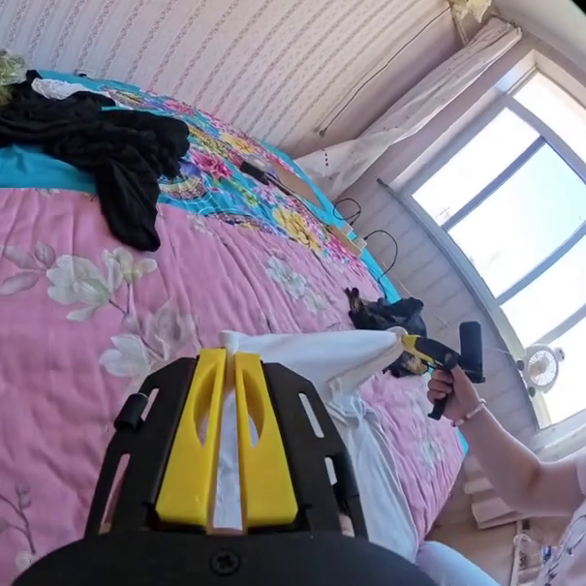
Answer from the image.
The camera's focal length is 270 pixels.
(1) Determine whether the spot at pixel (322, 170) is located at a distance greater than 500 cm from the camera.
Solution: No
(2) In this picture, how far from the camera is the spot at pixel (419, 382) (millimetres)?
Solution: Maybe 944 mm.
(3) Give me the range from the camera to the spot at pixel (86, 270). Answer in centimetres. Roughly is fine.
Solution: 31 cm, roughly.
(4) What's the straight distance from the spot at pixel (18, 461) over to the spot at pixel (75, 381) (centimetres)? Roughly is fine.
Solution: approx 11 cm
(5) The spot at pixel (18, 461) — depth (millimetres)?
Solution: The depth is 125 mm.
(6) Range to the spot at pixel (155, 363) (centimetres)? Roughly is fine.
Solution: Its depth is about 31 cm.
